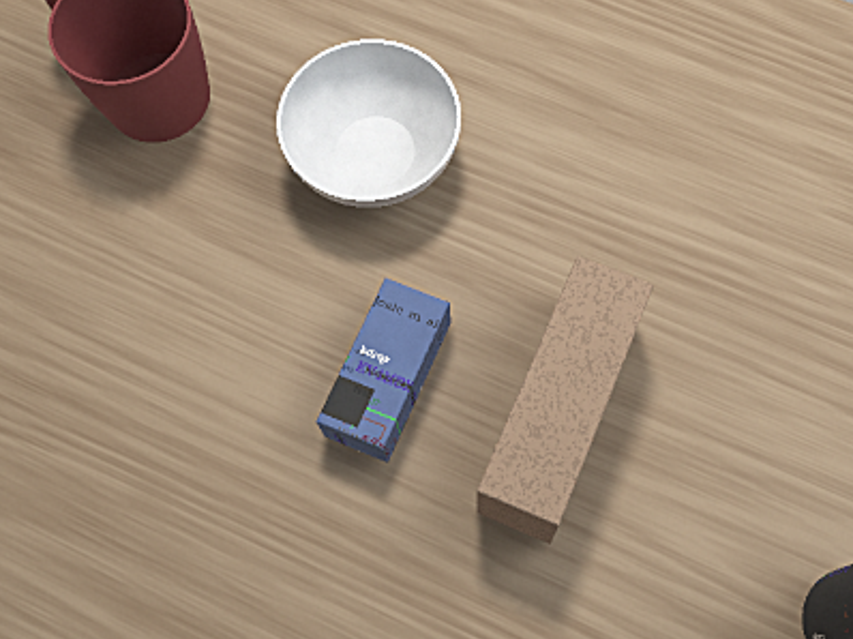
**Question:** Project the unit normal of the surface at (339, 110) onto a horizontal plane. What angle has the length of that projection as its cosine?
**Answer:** Approx. 50°.

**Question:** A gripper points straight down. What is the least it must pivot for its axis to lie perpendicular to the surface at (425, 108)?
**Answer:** Approx. 46°.

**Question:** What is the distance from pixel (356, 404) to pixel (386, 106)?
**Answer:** Approx. 0.229 m.

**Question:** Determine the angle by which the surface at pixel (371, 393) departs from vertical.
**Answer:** Approx. 90°.

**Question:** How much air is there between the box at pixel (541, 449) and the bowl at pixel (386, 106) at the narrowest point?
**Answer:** Approx. 0.110 m.

